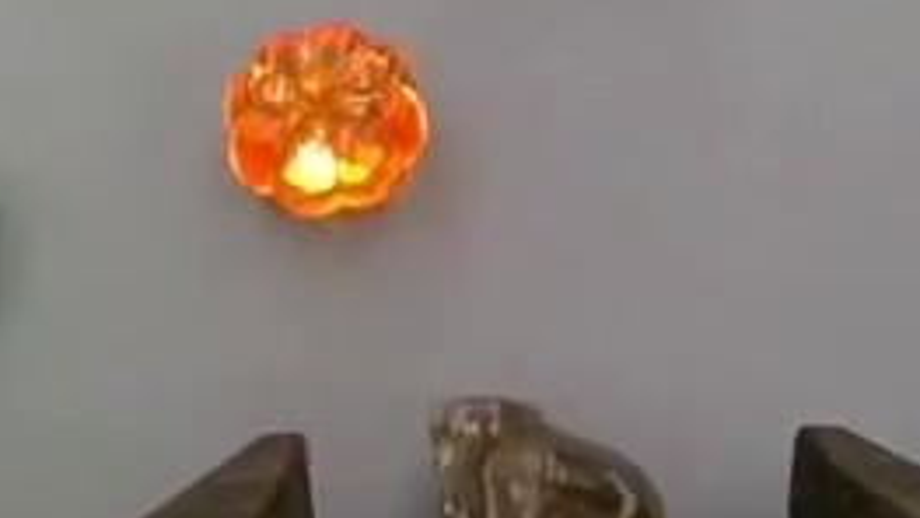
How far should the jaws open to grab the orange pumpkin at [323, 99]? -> ~2.3 cm
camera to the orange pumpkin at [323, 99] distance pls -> ~13.1 cm
